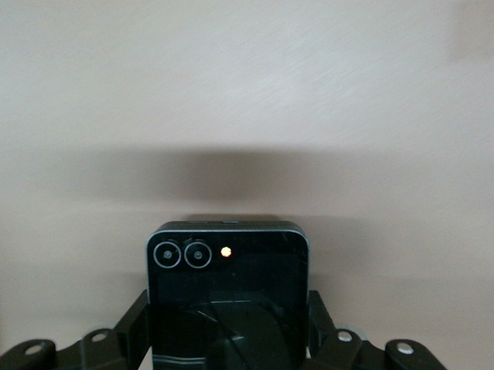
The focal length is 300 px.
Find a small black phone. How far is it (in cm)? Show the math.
Position in the image: (228, 287)
Edges: (148, 295), (307, 295)
Size in pixels = 307 - 148 = 159 px
Real size ≈ 6.9 cm
Distance = focal length · real size / size in pixels = 300 · 6.9 / 159 = 13.0 cm
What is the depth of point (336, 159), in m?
0.163
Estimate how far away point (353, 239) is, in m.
0.172
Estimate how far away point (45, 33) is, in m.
0.152
